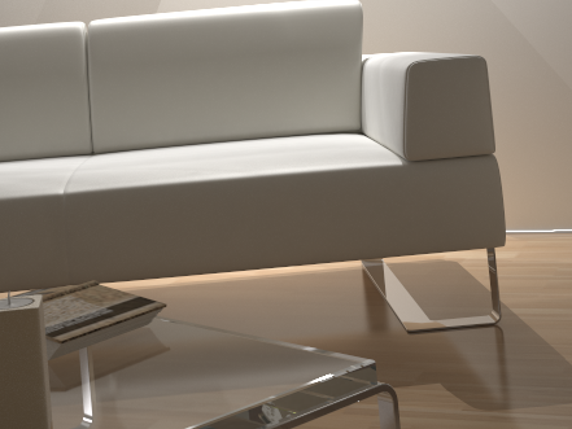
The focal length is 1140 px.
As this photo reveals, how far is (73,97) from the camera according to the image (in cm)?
288

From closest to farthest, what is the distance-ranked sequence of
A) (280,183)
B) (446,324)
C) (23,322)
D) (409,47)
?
1. (23,322)
2. (280,183)
3. (446,324)
4. (409,47)

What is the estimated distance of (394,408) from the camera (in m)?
1.47

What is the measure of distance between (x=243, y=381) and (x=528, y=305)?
1.41 meters

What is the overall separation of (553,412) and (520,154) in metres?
1.61

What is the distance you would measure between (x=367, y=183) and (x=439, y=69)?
0.27m

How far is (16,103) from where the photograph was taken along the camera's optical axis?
2.88m

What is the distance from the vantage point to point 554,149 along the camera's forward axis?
11.3 ft

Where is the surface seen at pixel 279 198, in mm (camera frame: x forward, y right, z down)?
(2326, -13, -33)

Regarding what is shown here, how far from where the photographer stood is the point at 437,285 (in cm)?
294

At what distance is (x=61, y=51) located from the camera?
2.90 meters

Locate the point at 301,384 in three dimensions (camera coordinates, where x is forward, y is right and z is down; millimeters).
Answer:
(1376, 16, 189)

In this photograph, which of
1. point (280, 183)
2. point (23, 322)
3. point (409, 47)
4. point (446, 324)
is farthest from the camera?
point (409, 47)

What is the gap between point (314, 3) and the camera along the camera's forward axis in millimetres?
2968

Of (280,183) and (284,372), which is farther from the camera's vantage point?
(280,183)

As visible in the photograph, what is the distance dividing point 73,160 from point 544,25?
4.92ft

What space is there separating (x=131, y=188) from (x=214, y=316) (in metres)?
0.59

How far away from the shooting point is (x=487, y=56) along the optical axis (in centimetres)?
347

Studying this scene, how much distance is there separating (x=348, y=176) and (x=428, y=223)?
0.19 metres

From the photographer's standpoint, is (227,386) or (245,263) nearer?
(227,386)

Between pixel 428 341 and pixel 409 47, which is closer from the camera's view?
pixel 428 341

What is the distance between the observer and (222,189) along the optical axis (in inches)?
91.3

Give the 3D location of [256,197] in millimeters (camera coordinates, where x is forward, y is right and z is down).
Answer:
(2323, -60, -36)
